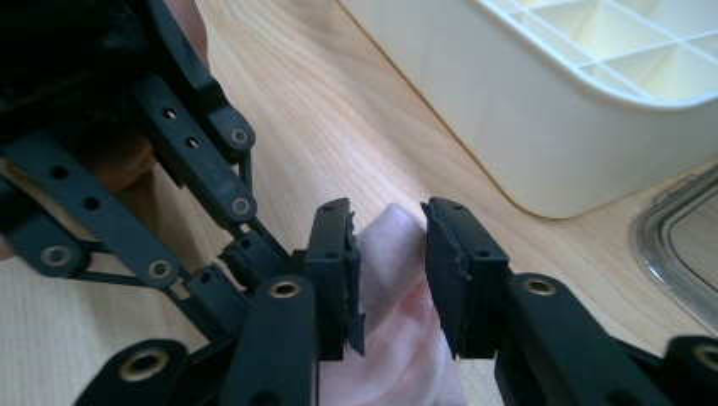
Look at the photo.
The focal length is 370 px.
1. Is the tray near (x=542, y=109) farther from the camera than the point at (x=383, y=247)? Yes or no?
yes
